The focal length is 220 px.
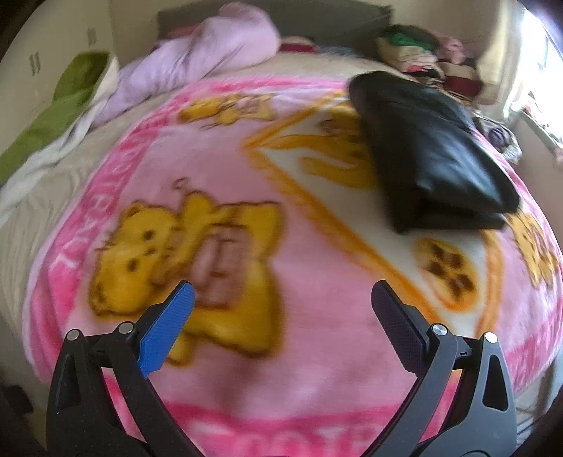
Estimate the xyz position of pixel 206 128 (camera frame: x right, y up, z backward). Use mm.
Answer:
(-134, 173, -349)

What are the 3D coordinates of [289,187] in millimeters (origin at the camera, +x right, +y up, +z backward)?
(10, 41, -246)

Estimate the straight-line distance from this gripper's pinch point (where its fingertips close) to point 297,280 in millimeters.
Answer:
43

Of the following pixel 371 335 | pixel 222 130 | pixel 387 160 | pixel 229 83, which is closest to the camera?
pixel 371 335

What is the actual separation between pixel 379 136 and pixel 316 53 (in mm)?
1501

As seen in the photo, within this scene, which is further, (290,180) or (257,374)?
(290,180)

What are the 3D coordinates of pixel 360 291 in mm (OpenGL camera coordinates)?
(66, -55, -163)

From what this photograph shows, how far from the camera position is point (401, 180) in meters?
0.193

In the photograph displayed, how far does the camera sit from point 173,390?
10.7 centimetres

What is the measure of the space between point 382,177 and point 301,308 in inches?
7.53

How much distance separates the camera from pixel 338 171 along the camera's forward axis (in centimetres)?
27.0

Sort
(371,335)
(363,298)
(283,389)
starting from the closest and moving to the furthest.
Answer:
(283,389), (371,335), (363,298)

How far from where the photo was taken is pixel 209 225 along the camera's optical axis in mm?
210

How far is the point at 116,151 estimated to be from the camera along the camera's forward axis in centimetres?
31.4

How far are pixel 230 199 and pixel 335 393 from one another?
21.0 cm

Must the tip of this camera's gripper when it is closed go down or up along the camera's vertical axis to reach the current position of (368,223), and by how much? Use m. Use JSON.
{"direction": "up", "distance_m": 0.036}

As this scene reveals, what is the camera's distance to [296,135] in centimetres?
32.8

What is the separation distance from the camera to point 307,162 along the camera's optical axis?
280 millimetres

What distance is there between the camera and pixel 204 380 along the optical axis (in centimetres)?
11.6

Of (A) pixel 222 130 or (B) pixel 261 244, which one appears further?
(A) pixel 222 130

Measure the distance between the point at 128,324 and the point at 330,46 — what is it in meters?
2.098

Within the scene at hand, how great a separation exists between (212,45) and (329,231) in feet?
2.826

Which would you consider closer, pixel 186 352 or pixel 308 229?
pixel 186 352

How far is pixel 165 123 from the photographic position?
14.35 inches

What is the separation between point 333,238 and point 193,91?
1.815ft

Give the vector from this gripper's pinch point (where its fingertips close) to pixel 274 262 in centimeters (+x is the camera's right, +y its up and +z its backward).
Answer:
(-0.5, 0.2, -5.3)

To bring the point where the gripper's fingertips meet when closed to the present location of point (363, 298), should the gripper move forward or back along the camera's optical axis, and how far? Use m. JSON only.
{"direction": "forward", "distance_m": 0.028}
